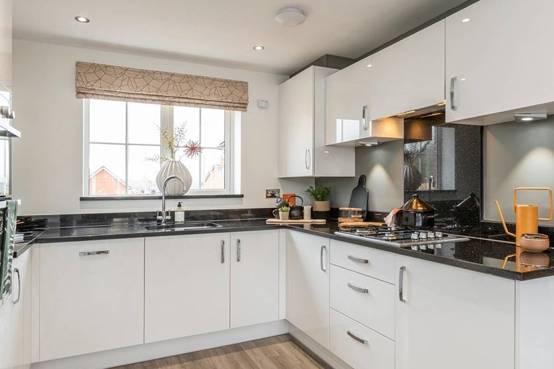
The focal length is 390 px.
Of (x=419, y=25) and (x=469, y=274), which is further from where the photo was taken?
(x=419, y=25)

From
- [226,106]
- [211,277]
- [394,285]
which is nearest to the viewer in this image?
[394,285]

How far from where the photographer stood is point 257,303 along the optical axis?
3026 mm

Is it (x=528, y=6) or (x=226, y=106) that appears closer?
(x=528, y=6)

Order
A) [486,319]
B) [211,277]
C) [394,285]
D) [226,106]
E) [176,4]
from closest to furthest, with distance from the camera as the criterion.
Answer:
[486,319] → [394,285] → [176,4] → [211,277] → [226,106]

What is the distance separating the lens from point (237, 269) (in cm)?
295

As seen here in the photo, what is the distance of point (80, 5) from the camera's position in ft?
7.99

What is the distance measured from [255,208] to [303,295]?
1136 mm

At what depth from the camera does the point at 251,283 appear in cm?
300

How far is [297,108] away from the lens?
348 centimetres

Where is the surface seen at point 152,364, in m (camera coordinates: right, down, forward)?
(-0.87, 1.25, 2.71)

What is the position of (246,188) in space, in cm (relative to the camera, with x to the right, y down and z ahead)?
(-29, 4, 371)

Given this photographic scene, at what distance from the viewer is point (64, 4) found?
2.42 metres

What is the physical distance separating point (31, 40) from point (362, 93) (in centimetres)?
251

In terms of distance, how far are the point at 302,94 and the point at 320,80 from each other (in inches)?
8.7

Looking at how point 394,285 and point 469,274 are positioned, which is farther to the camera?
point 394,285

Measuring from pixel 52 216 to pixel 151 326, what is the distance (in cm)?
118

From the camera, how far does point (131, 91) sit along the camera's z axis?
3.23m

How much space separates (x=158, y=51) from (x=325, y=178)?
6.17 ft

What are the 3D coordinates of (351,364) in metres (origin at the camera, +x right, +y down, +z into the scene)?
(0.44, 1.08, 2.29)

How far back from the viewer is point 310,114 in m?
3.26

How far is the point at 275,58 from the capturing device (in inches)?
133

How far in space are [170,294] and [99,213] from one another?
3.17ft
